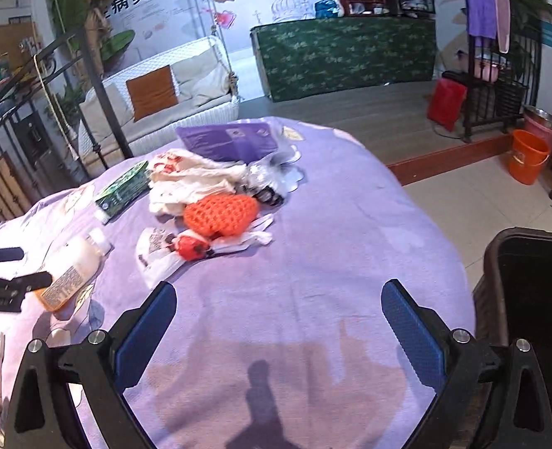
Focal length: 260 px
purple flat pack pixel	column 233, row 141
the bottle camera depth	23.6 centimetres.
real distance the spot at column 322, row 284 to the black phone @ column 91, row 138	Black phone not visible.
